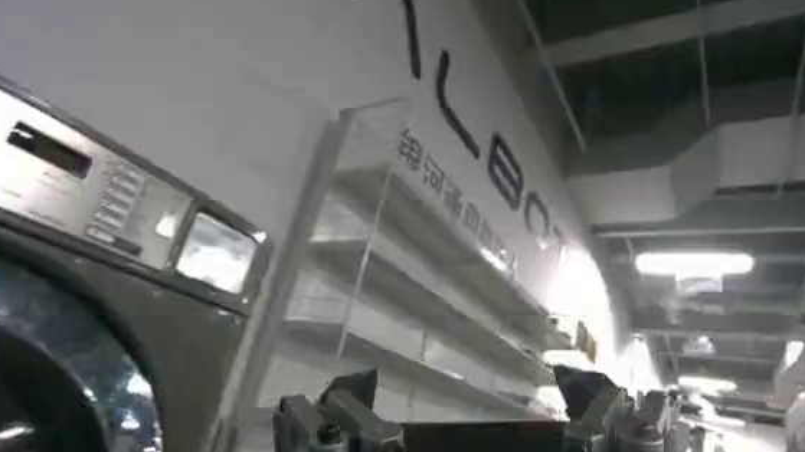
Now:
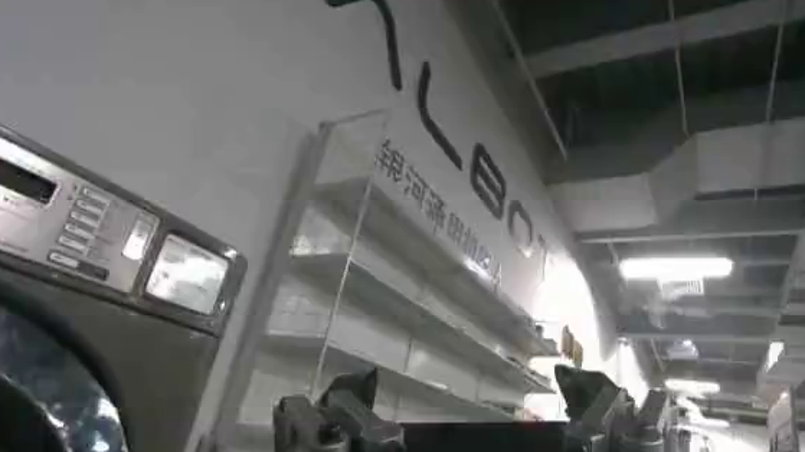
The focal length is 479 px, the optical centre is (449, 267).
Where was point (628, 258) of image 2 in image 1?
[645, 252]
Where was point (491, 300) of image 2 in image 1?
[507, 291]
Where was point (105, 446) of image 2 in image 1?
[136, 423]
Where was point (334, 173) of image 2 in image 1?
[354, 161]
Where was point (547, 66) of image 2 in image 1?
[568, 56]
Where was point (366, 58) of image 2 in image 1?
[387, 45]
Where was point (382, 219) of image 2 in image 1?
[401, 207]
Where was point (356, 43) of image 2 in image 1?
[377, 30]
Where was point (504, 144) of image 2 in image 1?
[523, 135]
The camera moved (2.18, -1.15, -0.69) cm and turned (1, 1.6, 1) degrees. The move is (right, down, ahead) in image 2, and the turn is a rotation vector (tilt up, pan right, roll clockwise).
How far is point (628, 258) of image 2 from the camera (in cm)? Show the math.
Match in image 1: (645, 252)
Lens distortion: small
Without the rotation = (645, 252) rotated by (-1, -1.6, -1) degrees = (629, 257)
Parallax in x = 629 - 628 = 1 px, too small to triangulate
Estimated depth ≈ 646.5 cm
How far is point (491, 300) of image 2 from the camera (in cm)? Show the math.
Match in image 1: (507, 291)
Lens distortion: small
Without the rotation = (507, 291) rotated by (-1, -1.6, -1) degrees = (494, 298)
Parallax in x = 494 - 491 = 3 px, too small to triangulate
Estimated depth ≈ 309.9 cm
